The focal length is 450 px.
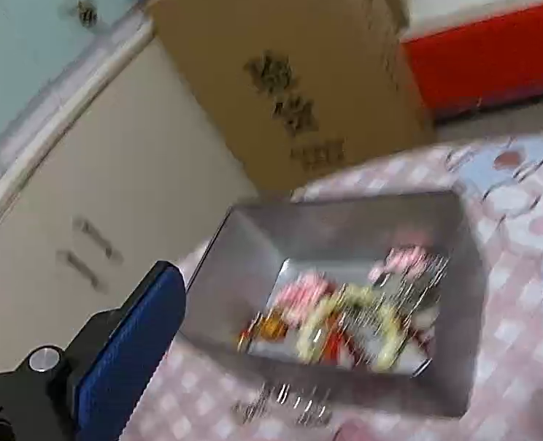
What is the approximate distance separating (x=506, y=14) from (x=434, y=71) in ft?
0.89

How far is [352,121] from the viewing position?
100.9cm

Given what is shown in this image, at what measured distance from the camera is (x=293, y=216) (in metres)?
0.27

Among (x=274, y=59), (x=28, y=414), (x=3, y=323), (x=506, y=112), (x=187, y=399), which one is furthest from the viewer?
(x=506, y=112)

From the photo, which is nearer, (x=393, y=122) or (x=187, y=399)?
(x=187, y=399)

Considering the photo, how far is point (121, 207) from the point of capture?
2.888 ft

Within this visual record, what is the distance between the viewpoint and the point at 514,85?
45.47 inches

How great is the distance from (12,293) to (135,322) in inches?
27.49

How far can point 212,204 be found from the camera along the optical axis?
1.12 metres

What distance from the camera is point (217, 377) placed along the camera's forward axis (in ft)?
0.94

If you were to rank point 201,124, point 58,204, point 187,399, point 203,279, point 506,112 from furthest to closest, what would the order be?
1. point 506,112
2. point 201,124
3. point 58,204
4. point 187,399
5. point 203,279

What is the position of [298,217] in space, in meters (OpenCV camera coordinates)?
(0.016, -0.002, 0.264)

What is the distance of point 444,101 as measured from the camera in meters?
1.27

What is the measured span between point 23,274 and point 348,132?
765 millimetres

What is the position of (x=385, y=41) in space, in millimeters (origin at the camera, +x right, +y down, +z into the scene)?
(263, -421, 977)

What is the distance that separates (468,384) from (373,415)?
0.05 m

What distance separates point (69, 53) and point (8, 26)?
171 mm

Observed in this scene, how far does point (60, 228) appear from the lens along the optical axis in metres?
0.75

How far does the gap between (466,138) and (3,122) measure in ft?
4.15

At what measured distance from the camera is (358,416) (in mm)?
220

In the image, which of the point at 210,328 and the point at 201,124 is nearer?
the point at 210,328

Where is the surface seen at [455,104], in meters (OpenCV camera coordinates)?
(0.562, -0.349, 1.268)

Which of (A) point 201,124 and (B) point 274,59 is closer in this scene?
(B) point 274,59
